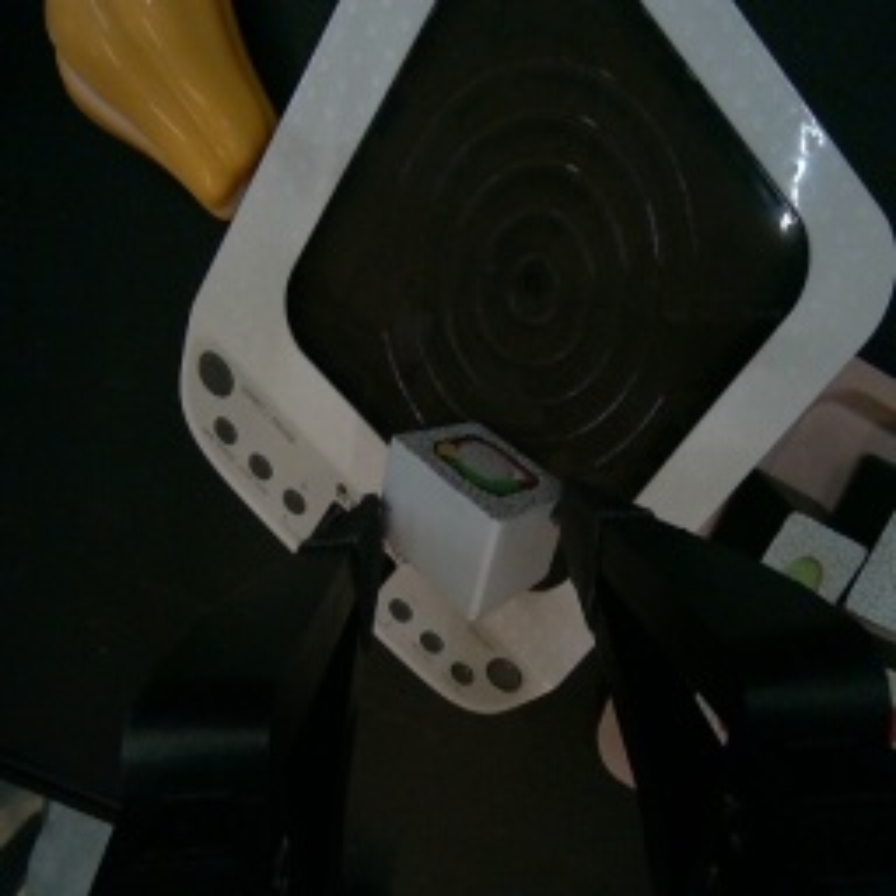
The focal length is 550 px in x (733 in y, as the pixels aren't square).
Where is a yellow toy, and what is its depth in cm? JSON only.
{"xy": [155, 89], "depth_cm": 16.5}
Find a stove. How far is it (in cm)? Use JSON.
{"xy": [281, 239], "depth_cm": 18.8}
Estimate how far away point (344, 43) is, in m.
0.17
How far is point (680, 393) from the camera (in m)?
0.18
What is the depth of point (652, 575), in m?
0.10
